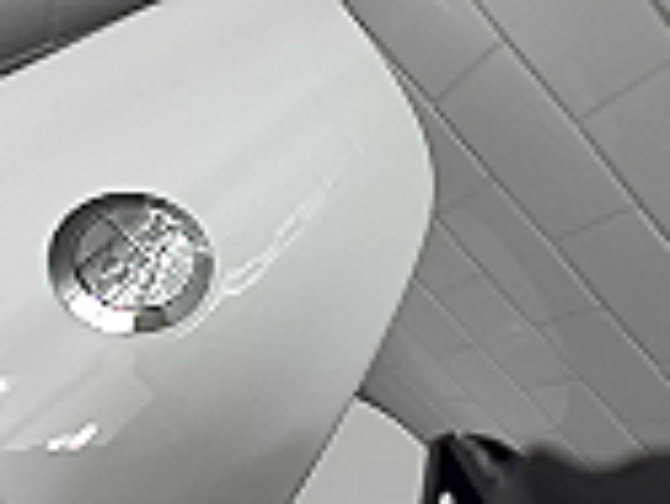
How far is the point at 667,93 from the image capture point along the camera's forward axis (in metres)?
0.30

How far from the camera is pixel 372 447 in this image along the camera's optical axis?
2.062 ft

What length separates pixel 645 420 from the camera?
472 millimetres

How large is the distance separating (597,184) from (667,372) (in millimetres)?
207

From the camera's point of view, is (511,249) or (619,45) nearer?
(619,45)

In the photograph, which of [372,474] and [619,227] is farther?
[372,474]

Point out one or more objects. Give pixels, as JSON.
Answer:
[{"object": "flush button", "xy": [131, 260]}]

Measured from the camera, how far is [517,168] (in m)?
0.39

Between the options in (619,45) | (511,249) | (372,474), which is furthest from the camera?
(372,474)

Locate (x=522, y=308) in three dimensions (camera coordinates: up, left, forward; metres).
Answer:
(-0.057, -0.191, 0.473)

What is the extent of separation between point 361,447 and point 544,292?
32.5 cm

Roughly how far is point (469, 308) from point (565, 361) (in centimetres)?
11.4

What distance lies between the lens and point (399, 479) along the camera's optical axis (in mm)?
629

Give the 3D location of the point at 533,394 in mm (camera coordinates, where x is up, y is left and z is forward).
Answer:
(-168, -234, 545)

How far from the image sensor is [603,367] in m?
0.46

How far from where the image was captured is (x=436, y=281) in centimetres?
52.0

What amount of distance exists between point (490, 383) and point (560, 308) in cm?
17.0

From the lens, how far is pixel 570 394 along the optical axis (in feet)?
1.67
